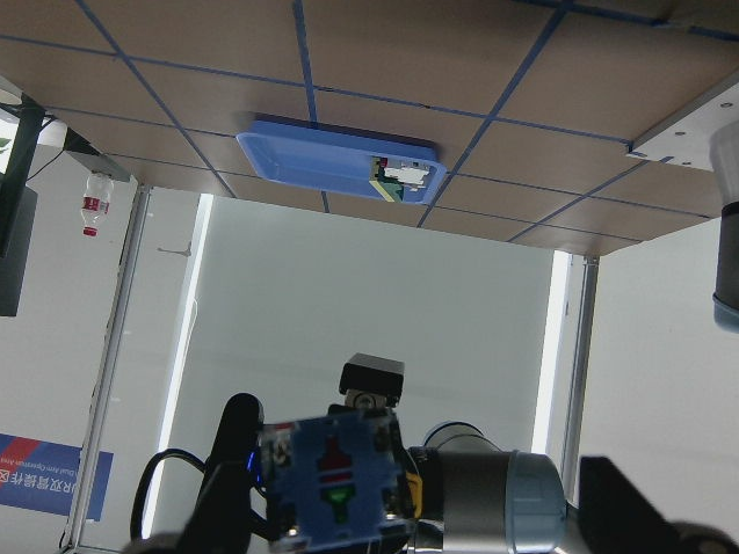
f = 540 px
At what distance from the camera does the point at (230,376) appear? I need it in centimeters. 244.7 cm
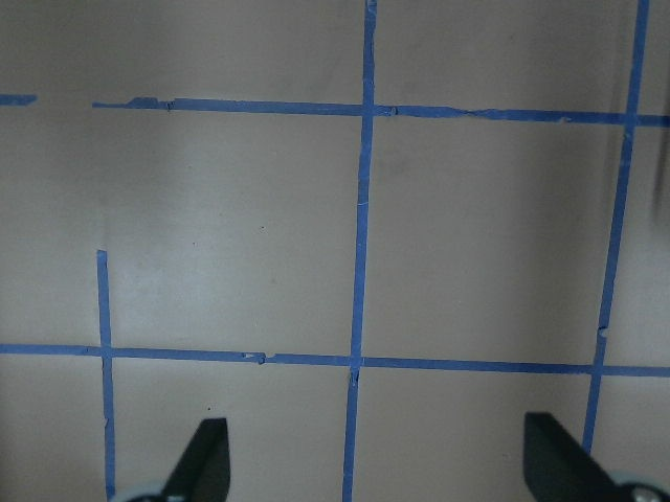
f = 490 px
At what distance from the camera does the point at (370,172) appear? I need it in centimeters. 44.9 cm
